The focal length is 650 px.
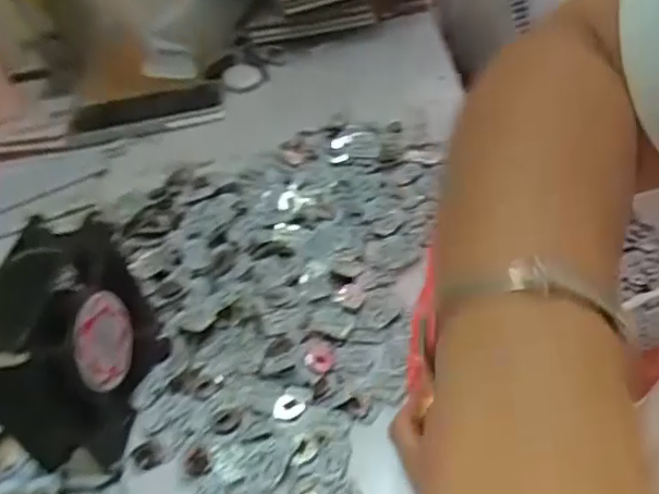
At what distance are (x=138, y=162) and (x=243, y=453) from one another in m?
0.385

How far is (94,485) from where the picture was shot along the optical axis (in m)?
0.410

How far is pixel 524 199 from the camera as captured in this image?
29.9cm

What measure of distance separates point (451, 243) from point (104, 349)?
0.733 feet

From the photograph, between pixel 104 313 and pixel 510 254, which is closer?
pixel 510 254

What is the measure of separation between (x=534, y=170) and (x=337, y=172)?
30.4cm

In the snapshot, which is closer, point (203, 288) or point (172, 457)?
point (172, 457)

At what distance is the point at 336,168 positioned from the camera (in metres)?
0.585

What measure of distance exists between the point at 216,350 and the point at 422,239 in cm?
17.4

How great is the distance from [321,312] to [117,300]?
0.429 feet

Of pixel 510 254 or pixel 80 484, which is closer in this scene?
pixel 510 254

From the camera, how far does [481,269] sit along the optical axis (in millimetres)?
331

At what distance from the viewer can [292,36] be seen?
78.4 cm

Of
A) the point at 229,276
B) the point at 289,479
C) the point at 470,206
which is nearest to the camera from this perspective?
the point at 470,206

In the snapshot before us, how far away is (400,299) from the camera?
460 millimetres

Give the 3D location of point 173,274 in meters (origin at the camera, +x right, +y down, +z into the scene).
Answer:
(-0.117, 0.022, 0.526)

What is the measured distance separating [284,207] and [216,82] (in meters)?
0.283

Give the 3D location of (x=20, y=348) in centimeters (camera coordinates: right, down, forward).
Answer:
(-14.8, 5.1, 34.2)

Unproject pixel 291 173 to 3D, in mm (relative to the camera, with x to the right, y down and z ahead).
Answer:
(-31, -64, 583)

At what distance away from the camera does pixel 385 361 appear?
0.429 meters

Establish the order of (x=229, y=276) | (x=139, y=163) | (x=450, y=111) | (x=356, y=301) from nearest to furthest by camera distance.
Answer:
(x=356, y=301), (x=229, y=276), (x=450, y=111), (x=139, y=163)

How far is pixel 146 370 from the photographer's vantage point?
1.565 ft

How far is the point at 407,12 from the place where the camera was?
0.830 metres
